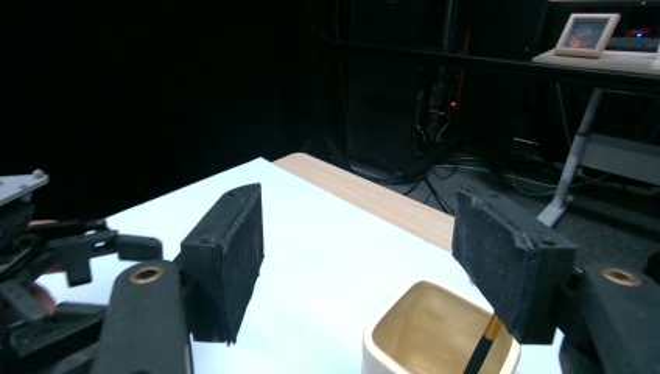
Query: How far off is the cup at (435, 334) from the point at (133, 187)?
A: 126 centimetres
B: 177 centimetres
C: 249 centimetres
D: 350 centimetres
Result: A: 126 centimetres
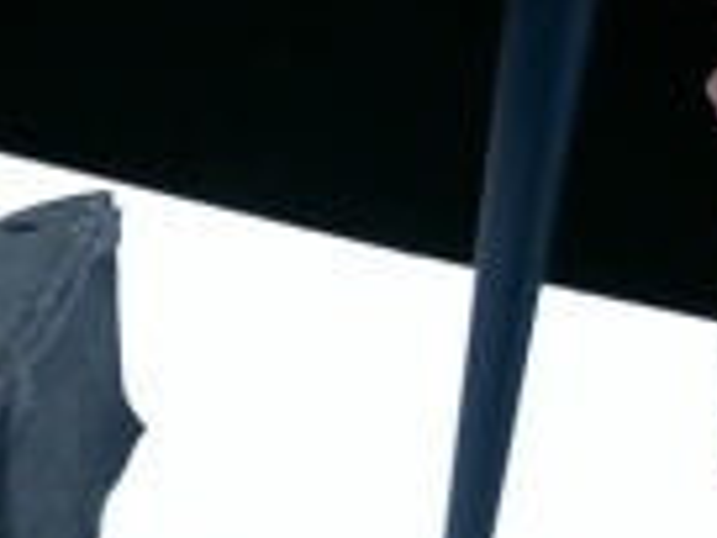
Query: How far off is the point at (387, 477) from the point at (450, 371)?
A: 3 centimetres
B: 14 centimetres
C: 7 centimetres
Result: C: 7 centimetres
